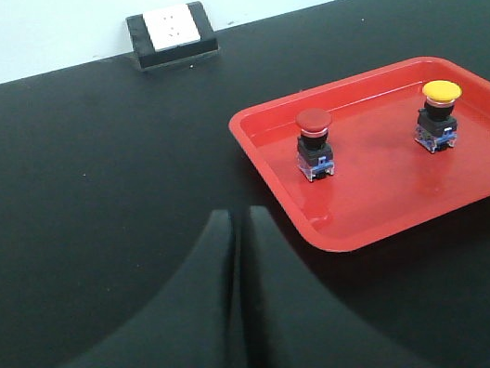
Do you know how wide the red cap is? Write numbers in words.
three centimetres
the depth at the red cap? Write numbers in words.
forty-eight centimetres
